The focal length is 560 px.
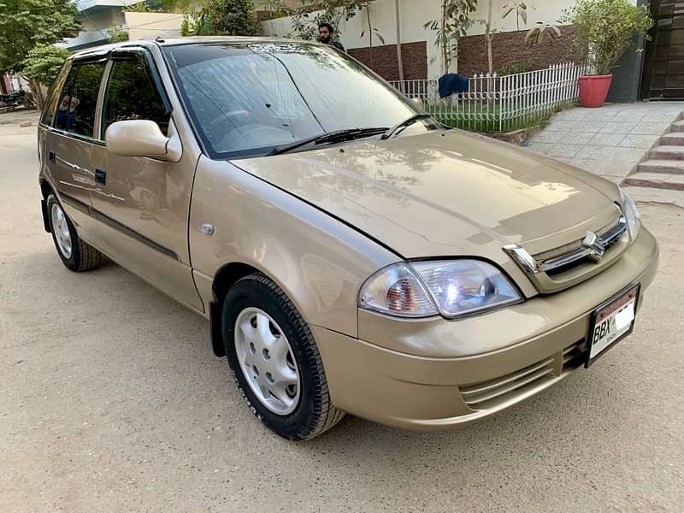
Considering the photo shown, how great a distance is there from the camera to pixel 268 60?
3072 mm

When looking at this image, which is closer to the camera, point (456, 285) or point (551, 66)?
point (456, 285)

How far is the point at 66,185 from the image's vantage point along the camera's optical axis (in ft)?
12.9

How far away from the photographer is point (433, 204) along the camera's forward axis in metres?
2.12

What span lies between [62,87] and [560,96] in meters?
7.37

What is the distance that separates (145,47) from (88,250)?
193 centimetres

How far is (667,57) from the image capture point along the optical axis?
361 inches

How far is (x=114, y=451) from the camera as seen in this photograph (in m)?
2.38

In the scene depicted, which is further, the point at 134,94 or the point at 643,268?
the point at 134,94

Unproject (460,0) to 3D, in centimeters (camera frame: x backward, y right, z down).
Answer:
(-1025, 218, -470)

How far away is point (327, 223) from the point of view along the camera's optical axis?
200 cm

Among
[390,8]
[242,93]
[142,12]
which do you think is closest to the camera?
[242,93]

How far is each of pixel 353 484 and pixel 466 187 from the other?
1265mm

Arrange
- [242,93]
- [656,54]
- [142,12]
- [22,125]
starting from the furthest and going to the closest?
[142,12] → [22,125] → [656,54] → [242,93]

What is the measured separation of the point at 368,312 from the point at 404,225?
0.35m

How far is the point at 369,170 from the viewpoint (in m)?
2.40

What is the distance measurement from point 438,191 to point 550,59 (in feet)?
29.8

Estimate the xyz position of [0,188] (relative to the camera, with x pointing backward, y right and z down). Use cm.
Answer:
(-825, -505, -101)

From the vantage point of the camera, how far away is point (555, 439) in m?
2.34

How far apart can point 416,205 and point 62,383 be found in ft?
6.95

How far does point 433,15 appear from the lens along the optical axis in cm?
1173

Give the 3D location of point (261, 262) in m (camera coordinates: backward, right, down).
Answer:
(-2.15, -0.31, 0.02)

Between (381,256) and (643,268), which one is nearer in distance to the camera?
(381,256)
